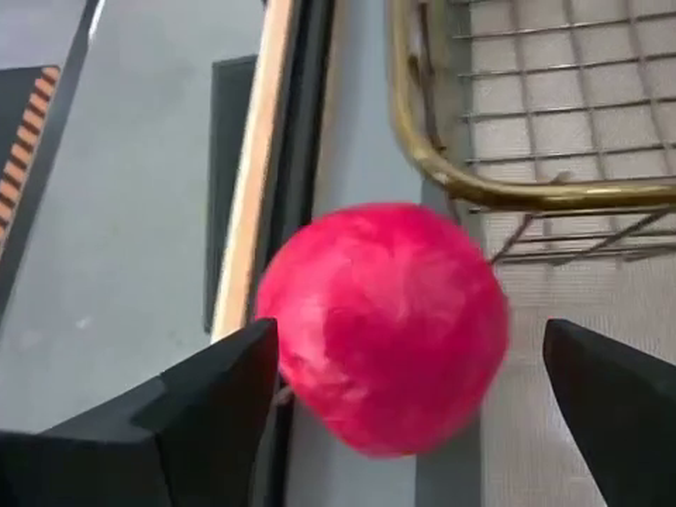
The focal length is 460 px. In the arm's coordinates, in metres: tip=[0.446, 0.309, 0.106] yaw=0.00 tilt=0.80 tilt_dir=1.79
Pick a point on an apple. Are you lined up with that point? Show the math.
Apple: at (382, 327)
Where the gripper would land if lowered straight down: (416, 342)
Error right in the picture ~ -0.008 m
Error up in the picture ~ 0.004 m
Picture right, in the arm's axes = (cos(yaw), sin(yaw)) = (cos(0.00), sin(0.00)) = (1.000, 0.000)
Picture up, in the arm's axes = (-sin(yaw), cos(yaw)) = (0.000, 1.000)
Move = error right * picture right + error up * picture up = -0.008 * (1.000, 0.000) + 0.004 * (0.000, 1.000) = (-0.008, 0.004) m
Goal = tip + move = (0.446, 0.309) + (-0.008, 0.004) = (0.438, 0.313) m
Distance to move = sqrt((-0.008)**2 + 0.004**2) = 0.009 m
Lined up (within 0.02 m)? 0.009 < 0.02, so yes
